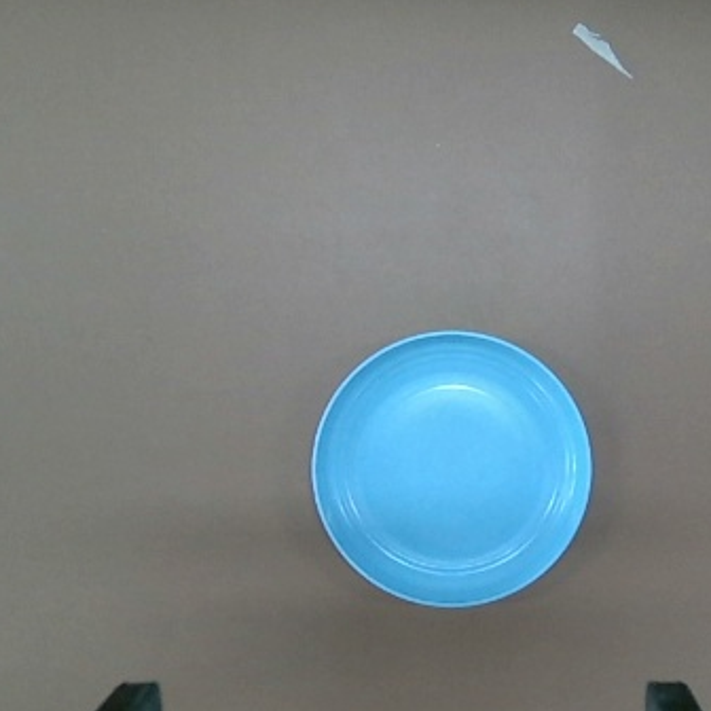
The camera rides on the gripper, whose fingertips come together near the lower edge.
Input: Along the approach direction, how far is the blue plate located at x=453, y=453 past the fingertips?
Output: Still 43.2 centimeters.
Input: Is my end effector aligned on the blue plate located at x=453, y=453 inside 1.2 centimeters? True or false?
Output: false
